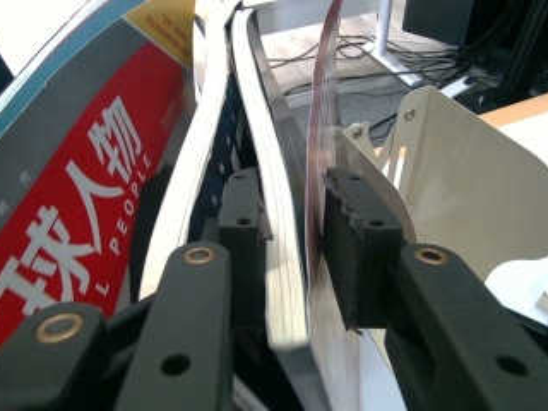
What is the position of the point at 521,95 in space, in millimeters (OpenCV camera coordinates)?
(1043, -466, 1564)

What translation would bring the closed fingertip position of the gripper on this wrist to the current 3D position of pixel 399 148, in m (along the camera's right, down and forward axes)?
(0.097, -0.055, 0.202)

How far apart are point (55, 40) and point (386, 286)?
146 millimetres

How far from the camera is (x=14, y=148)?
0.096 m

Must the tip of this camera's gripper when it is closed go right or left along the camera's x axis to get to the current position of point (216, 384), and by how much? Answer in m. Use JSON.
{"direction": "left", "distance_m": 0.016}

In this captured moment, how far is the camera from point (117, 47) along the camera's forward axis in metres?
0.143

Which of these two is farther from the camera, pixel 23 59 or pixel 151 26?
pixel 23 59

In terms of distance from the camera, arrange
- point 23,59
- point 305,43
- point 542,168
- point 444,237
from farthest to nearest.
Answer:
point 305,43, point 23,59, point 444,237, point 542,168

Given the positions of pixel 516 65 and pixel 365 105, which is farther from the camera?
pixel 365 105

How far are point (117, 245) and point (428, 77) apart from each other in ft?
6.646

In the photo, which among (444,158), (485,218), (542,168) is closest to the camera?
(542,168)

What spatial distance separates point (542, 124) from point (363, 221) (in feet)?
1.826

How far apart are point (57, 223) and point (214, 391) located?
0.282 ft

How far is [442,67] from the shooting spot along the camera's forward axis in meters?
1.923

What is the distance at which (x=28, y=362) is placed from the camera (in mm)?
51

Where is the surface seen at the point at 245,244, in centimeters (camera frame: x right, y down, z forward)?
(-0.6, 0.8, 8.0)

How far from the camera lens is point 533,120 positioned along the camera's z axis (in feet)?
1.681

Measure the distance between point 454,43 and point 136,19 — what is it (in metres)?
1.993

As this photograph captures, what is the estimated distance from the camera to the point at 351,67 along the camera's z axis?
2.021 meters

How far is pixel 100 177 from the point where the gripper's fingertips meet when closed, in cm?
7.6

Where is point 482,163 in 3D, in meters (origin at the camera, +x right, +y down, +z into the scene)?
(0.141, -0.029, 0.252)

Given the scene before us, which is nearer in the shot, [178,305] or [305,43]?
[178,305]

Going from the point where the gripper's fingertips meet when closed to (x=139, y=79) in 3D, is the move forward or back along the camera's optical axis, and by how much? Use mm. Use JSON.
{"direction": "forward", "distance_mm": 48}

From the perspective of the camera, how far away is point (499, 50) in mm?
1687

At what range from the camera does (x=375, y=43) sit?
203.3 cm

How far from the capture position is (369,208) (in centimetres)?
9.0

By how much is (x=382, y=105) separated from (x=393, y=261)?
1795 mm
